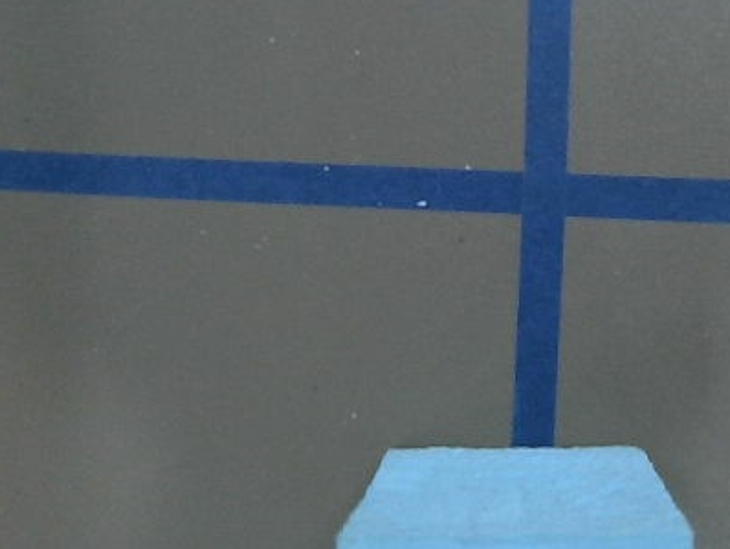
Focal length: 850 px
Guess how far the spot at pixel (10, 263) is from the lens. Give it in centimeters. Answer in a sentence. The spot at pixel (10, 263) has a depth from the camera of 21.3 cm.
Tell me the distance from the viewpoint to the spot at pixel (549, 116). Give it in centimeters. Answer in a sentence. The range from the camera to the spot at pixel (549, 116) is 19.0 cm.
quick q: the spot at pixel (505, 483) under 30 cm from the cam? Yes.
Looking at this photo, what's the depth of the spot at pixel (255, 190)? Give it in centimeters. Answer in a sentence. The estimated depth of the spot at pixel (255, 190) from the camera is 20.2 cm.
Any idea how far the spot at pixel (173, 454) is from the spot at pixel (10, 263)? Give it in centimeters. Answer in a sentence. Going straight from the spot at pixel (173, 454) to the spot at pixel (10, 263) covers 6.1 cm.
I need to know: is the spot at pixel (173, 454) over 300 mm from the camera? No.
